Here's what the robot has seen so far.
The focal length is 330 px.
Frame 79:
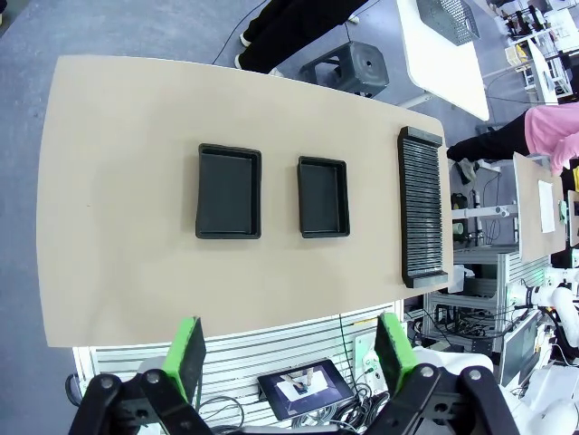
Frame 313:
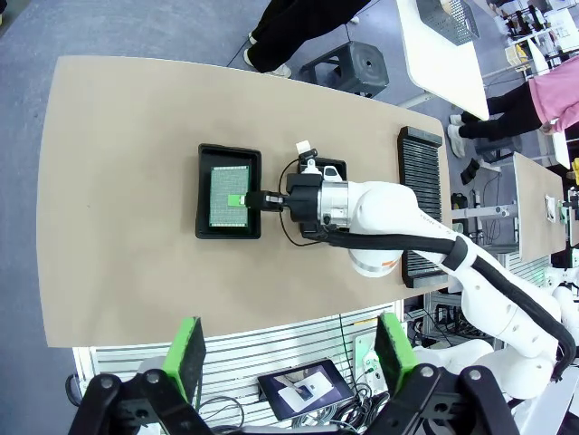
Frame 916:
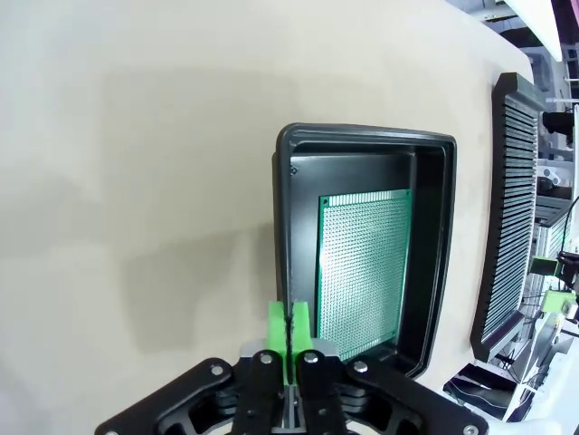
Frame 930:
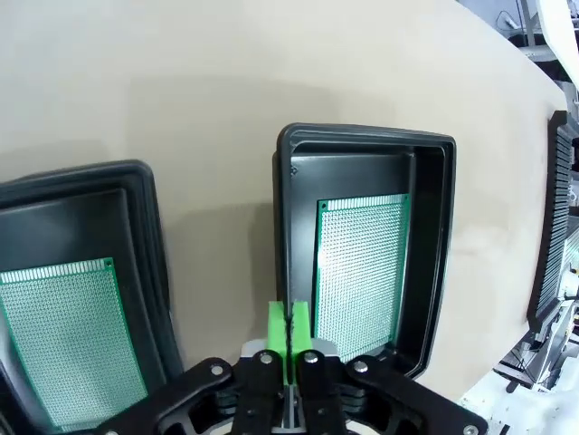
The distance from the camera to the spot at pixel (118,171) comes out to 14 cm.
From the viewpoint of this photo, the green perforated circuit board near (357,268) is 19 cm away.
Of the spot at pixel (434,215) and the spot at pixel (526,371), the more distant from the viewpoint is the spot at pixel (526,371).
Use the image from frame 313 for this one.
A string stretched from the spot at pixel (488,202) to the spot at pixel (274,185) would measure 307 cm.
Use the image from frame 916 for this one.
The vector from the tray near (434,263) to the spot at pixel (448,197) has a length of 4 cm.
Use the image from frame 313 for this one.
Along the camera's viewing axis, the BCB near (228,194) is 68 cm out.
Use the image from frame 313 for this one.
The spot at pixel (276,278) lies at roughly 73 cm from the camera.
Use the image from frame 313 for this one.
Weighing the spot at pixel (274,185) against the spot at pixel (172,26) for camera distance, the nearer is the spot at pixel (274,185).
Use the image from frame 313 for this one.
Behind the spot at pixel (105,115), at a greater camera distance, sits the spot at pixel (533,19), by 294 cm.
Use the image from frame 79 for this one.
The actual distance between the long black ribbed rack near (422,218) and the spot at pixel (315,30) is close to 85 cm.
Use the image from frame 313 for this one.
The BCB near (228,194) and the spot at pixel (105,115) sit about 31 cm from each other.
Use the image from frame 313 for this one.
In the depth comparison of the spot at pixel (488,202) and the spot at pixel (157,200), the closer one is the spot at pixel (157,200).
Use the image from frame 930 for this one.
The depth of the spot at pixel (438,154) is 18 cm.
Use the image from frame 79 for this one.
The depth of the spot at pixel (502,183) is 318 cm.
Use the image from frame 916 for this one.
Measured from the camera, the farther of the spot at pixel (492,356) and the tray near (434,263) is the spot at pixel (492,356).
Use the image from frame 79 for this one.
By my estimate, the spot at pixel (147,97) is 60 cm from the camera.
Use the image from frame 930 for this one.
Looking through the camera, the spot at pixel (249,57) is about 19 cm away.
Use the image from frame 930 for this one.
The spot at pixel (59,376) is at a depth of 15 cm.
